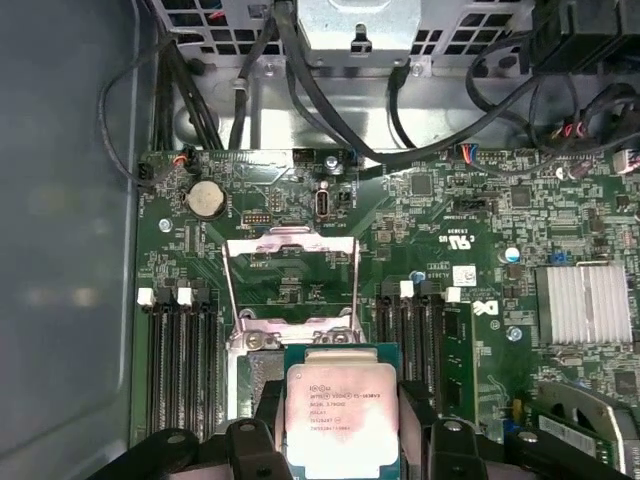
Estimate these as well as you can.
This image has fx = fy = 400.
When the finned heatsink is moved to the cpu cover at x=312, y=243, does it go right or left in the photo?
Left.
Given a maximum jaw aperture of 22 millimeters, is the finned heatsink too wide to be grasped between the jaws? Write 1 for yes and 0 for no.
1
